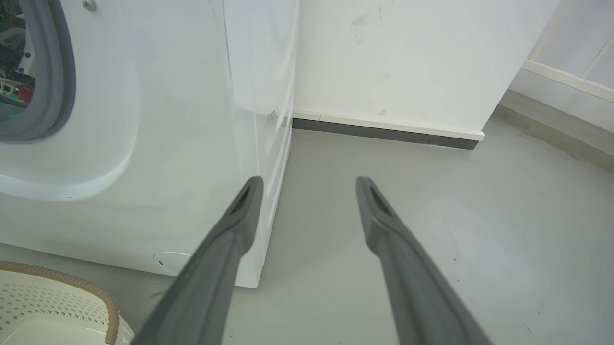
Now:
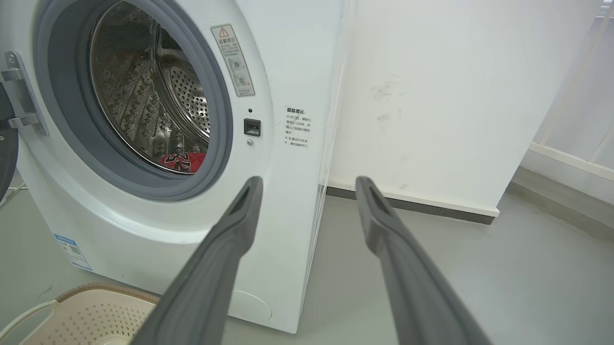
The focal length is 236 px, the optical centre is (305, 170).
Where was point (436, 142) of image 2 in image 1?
[423, 52]
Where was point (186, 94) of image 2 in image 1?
out of view
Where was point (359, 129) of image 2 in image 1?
[329, 39]
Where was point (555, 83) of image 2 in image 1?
out of view
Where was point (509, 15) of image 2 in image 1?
out of view
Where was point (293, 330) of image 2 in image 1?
[254, 285]
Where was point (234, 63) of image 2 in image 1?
out of view
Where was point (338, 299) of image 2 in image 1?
[308, 244]
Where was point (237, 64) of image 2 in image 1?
out of view
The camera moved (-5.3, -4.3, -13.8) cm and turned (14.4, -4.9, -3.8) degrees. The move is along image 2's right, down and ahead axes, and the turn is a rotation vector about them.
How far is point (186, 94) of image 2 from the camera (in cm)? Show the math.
Match in image 1: out of view, so can't triangulate
Estimated depth ≈ 74.4 cm
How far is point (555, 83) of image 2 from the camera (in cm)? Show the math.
Match in image 1: out of view, so can't triangulate
Estimated depth ≈ 69.8 cm
